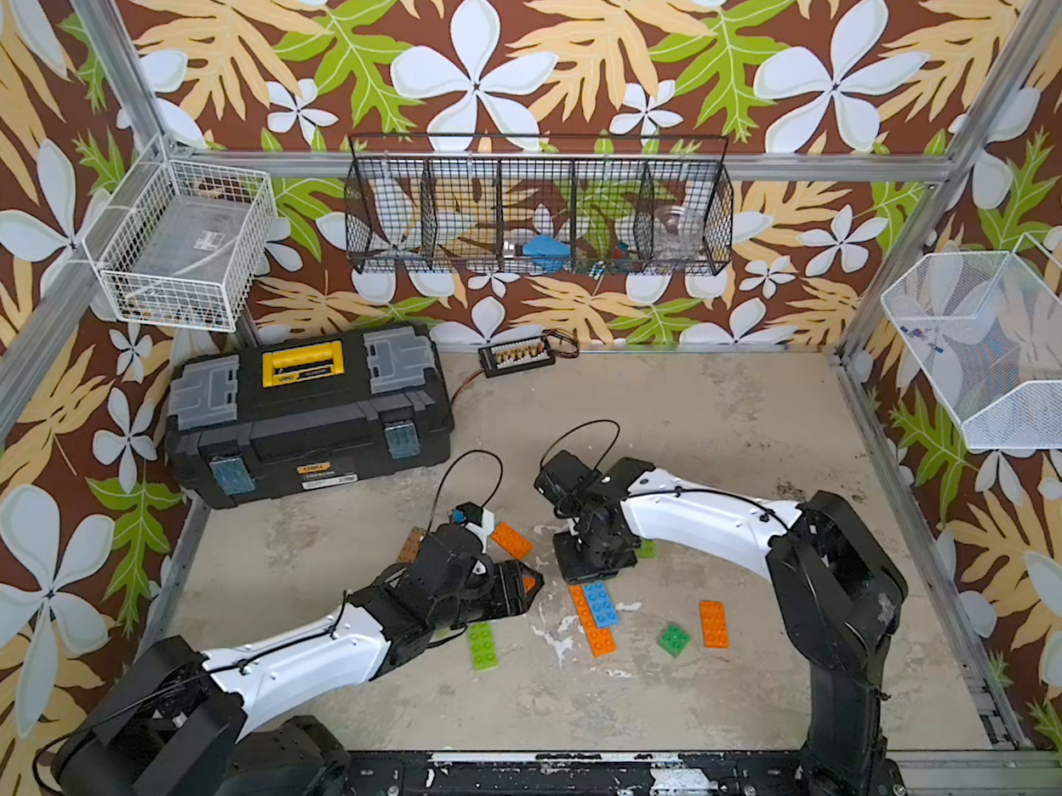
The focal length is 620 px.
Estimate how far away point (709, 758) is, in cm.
78.8
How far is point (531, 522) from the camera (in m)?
0.995
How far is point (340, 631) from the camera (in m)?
0.578
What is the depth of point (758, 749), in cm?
79.3
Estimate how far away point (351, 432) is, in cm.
92.0
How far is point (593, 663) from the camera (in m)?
0.857
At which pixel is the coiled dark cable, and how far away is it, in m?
(577, 351), 1.229 m
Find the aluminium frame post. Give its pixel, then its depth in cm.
(950, 184), 95.9 cm
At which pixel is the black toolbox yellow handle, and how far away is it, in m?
(280, 413), 0.909 m
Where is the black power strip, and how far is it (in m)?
(498, 360), 1.200 m
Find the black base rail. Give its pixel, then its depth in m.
(769, 789), 0.754 m
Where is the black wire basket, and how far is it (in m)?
(532, 203), 0.990 m
